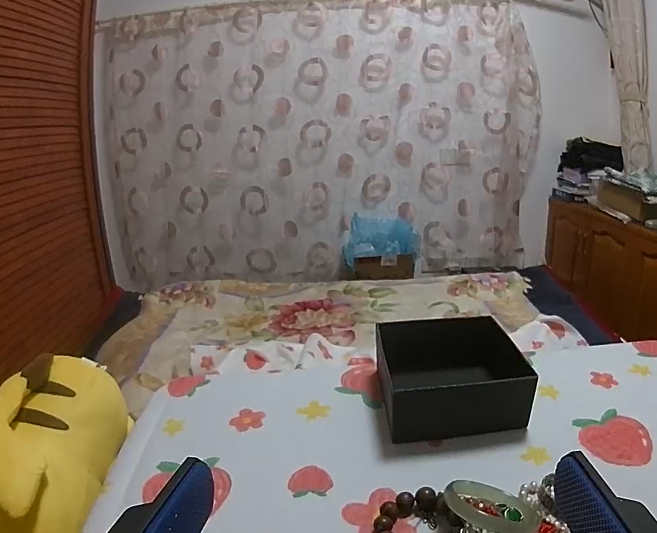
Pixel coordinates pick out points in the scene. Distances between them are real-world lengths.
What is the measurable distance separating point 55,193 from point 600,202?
86.18 inches

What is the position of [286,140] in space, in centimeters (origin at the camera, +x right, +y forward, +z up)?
(-22.4, 210.3, 64.9)

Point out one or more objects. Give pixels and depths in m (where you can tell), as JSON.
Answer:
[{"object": "open black box", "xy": [454, 379]}, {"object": "yellow plush toy", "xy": [31, 455], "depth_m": 0.426}, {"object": "pale green bangle", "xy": [491, 500]}]

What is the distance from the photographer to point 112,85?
195.7 cm

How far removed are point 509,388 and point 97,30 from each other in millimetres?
2592

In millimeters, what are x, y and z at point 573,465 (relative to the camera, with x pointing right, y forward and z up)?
(62, 86, -49)

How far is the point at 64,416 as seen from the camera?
1.767 ft

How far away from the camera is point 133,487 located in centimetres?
30.1

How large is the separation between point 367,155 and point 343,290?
3.124 ft

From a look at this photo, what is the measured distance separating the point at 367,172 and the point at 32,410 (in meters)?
1.920

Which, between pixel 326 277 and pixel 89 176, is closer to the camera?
pixel 89 176

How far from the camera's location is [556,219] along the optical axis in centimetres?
215.2

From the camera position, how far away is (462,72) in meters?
2.006

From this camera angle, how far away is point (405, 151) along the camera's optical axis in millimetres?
2144

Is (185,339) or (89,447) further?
(185,339)

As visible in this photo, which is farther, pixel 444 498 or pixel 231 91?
pixel 231 91

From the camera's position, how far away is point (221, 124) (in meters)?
2.061

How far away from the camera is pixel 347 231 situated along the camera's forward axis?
225.4 cm
